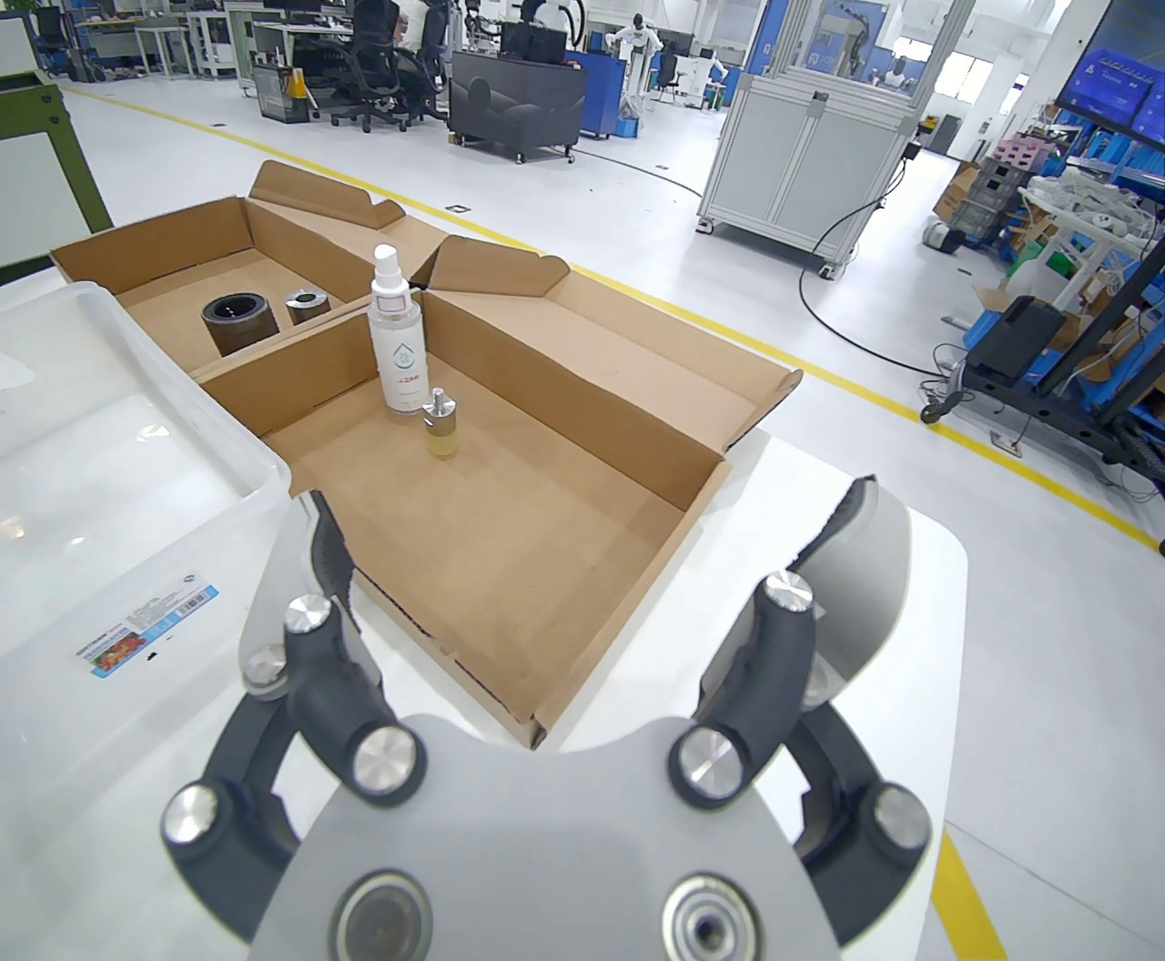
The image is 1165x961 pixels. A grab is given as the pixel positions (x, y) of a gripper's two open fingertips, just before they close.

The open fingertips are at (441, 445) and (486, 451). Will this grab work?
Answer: No

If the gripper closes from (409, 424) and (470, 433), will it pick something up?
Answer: Yes

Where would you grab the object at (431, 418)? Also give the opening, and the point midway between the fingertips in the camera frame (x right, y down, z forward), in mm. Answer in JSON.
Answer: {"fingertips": [[417, 438], [463, 412]], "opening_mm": 46, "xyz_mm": [-103, -31, 353]}

